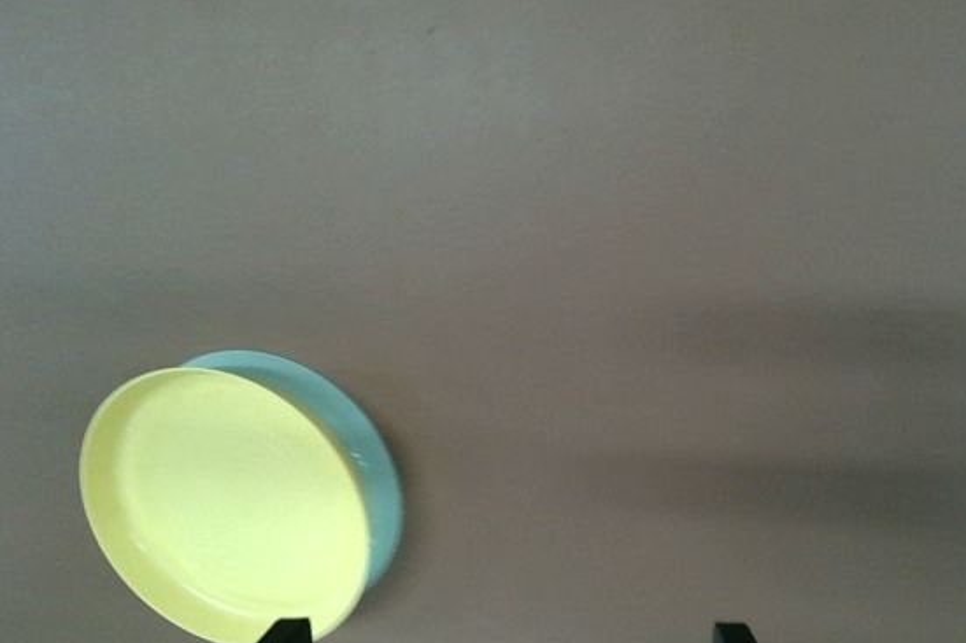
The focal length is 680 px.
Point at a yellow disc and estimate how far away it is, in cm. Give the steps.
Location: (223, 503)
Edges: (94, 414), (357, 602)
Size in pixels = sqrt((357 - 94)^2 + (602 - 414)^2) = 323 px
True size ≈ 18.4 cm
Depth = focal length * true size / size in pixels = 680 * 18.4 / 323 = 38.7 cm
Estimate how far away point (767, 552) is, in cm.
39.4
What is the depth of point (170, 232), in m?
0.39
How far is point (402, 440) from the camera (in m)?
0.41
